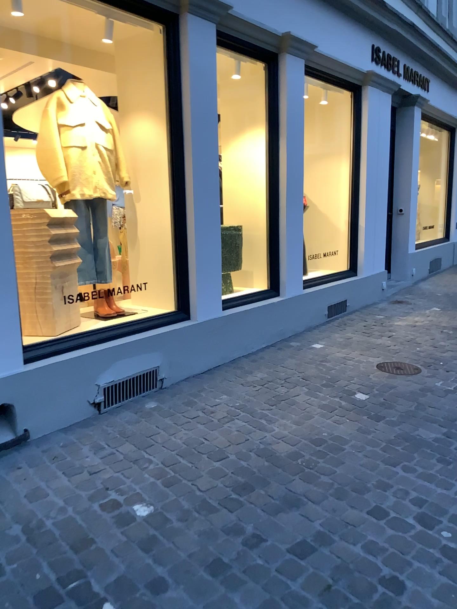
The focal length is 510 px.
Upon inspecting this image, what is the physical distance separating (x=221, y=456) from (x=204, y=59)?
2.76 metres

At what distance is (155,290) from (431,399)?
7.30 feet

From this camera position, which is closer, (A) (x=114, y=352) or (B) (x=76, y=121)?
(A) (x=114, y=352)

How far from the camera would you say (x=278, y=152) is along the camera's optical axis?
465 centimetres

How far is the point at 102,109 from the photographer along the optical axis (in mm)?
3750

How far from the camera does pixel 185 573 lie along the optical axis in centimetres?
181

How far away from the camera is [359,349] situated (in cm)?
441

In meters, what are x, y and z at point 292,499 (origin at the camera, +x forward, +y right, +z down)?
(2.25, 0.29, 0.90)

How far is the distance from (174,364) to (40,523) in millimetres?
1719

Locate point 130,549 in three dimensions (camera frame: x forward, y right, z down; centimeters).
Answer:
(193, -37, 96)

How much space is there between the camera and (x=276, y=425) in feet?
9.81

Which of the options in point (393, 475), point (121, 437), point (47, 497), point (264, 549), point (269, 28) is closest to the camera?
point (264, 549)

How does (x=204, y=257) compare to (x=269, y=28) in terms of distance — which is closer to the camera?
(x=204, y=257)

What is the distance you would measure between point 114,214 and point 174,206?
1.69 feet

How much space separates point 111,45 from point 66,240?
1.67 m

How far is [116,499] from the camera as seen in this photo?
7.36 feet

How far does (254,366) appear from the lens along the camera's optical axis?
405 centimetres

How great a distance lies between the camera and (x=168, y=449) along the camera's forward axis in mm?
2703

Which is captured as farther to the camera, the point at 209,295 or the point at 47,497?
the point at 209,295

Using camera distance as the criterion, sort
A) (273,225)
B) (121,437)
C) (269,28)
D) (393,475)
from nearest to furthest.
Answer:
(393,475) → (121,437) → (269,28) → (273,225)

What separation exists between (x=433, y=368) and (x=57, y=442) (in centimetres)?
277

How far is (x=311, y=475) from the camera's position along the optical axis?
2439 millimetres

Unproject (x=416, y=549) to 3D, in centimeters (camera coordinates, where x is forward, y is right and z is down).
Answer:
(192, 72, 96)
